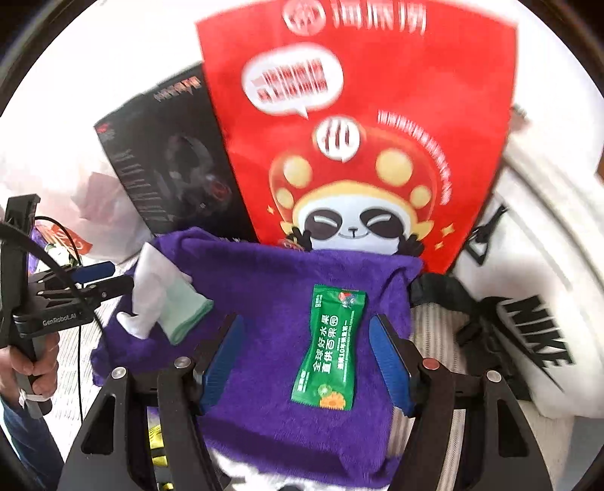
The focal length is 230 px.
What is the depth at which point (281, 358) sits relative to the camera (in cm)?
20.9

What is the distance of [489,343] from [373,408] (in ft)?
0.401

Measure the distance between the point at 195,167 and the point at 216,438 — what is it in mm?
271

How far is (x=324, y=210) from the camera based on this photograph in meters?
0.207

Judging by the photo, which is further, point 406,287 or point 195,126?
point 406,287

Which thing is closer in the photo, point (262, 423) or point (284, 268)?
point (262, 423)

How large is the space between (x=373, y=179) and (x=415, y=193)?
3.6cm

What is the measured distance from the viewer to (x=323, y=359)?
200mm

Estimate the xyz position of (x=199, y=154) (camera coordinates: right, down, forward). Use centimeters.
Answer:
(-10.7, -10.1, 19.7)

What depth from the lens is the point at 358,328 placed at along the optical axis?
0.712ft

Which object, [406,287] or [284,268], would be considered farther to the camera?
[284,268]

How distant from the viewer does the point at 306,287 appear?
9.95 inches

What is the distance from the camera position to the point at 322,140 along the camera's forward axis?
0.160m

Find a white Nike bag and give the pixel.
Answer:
(529, 302)

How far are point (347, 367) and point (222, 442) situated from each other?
0.463 ft

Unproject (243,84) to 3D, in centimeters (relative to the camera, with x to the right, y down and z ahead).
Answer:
(-4.8, -12.9, 13.5)

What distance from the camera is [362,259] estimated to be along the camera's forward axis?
217 millimetres

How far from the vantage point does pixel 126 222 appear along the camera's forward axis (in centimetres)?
29.6
